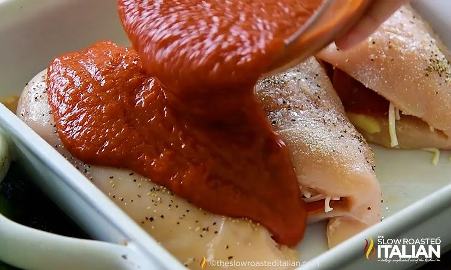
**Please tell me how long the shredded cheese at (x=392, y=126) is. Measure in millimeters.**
About 25 millimeters.

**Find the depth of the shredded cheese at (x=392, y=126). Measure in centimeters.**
About 45.8 centimeters.

